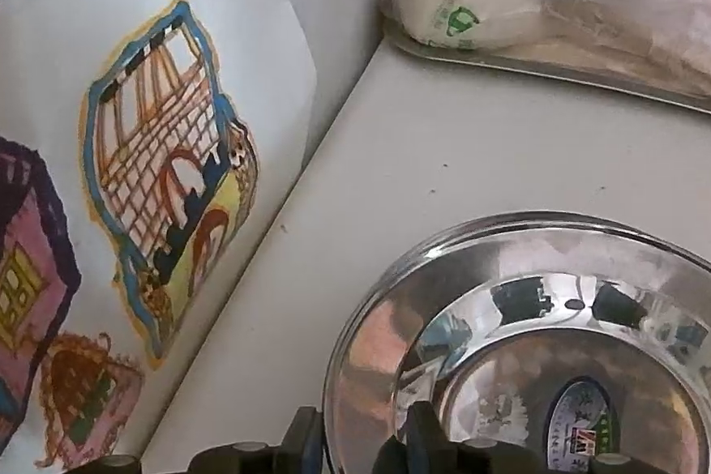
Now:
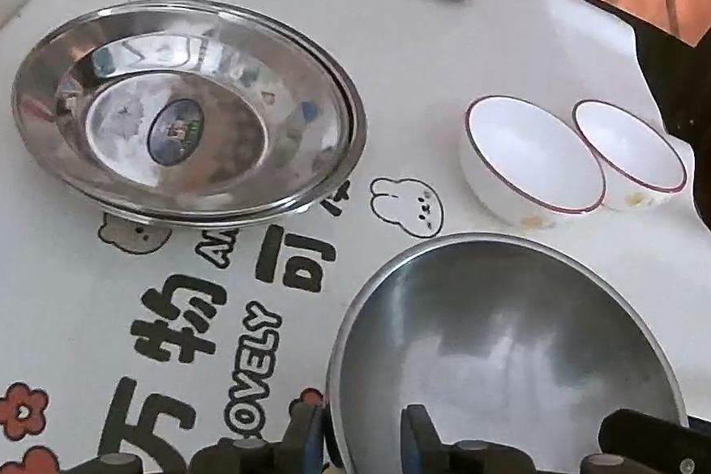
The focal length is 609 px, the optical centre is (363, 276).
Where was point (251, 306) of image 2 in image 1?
out of view
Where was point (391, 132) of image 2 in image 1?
out of view
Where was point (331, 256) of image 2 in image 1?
out of view
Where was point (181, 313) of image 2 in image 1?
out of view
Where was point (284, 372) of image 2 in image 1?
out of view
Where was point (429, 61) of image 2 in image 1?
out of view
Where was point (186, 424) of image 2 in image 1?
out of view
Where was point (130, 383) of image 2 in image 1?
out of view
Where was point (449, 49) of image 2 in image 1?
out of view
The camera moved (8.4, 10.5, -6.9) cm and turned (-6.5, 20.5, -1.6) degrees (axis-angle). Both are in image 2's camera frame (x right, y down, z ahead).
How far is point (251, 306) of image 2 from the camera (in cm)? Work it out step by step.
In image 1: out of view, so can't triangulate
Depth ≈ 24.6 cm
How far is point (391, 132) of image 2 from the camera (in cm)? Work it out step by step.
In image 1: out of view, so can't triangulate
Depth ≈ 34.2 cm
